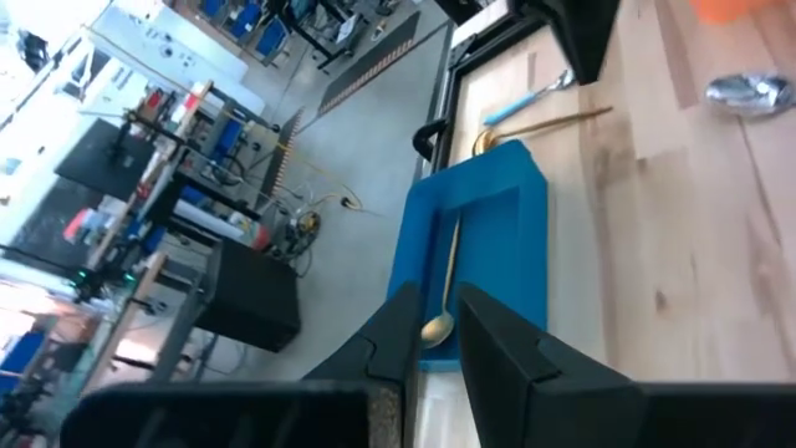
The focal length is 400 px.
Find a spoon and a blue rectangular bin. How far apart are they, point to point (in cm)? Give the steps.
Spoon: pixel (753, 95), depth ≈ 34.4 cm
Blue rectangular bin: pixel (490, 188), depth ≈ 53.6 cm
Offset in the image plane ≈ 19.6 cm
Depth offset = 53.6 − 34.4 = 19.2 cm
Straight-line distance = √(offset in the image plane² + depth offset²) = √(19.6² + 19.2²) = 27.4 cm
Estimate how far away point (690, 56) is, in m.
0.422
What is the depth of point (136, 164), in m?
2.825
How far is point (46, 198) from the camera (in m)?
3.949
